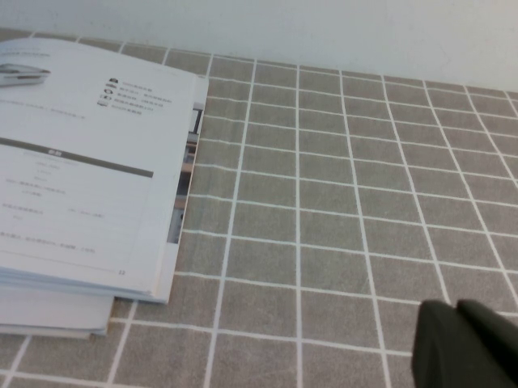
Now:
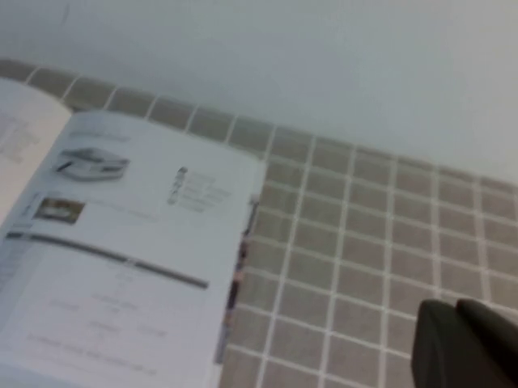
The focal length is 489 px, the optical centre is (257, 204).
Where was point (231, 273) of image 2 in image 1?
[179, 165]
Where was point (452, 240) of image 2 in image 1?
[414, 130]
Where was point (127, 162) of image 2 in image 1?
[47, 72]
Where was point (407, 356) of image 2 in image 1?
[389, 224]
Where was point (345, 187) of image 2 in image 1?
[295, 96]
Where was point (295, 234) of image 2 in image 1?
[247, 135]
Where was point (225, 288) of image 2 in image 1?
[174, 178]
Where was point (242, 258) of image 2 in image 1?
[191, 153]
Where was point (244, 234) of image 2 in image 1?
[191, 133]
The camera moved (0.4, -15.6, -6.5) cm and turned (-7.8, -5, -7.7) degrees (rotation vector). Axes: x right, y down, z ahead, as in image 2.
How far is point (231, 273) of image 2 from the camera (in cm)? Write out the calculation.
Match in image 1: (179, 165)
Lens distortion: small
With the camera's turn undone = (179, 165) rotated by (7.8, 5, 7.7) degrees = (231, 90)
Disparity in y = 90 - 273 = -183 px
Pixels from centre = 90 - 204 = -114 px
Depth = (focal length * move down - pixels from centre * move ahead) / disparity = (489 * (-15.6) - (-114) * (-6.5)) / (-183) = (-7628.4 - 741) / (-183) = -8369.4 / (-183) = 45.7 cm
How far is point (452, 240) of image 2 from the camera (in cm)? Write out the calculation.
Match in image 1: (414, 130)
Lens distortion: small
With the camera's turn undone = (414, 130) rotated by (7.8, 5, 7.7) degrees = (482, 83)
Disparity in y = 83 - 240 = -157 px
Pixels from centre = 83 - 204 = -121 px
Depth = (focal length * move down - pixels from centre * move ahead) / disparity = (489 * (-15.6) - (-121) * (-6.5)) / (-157) = (-7628.4 - 786.5) / (-157) = -8414.9 / (-157) = 53.6 cm
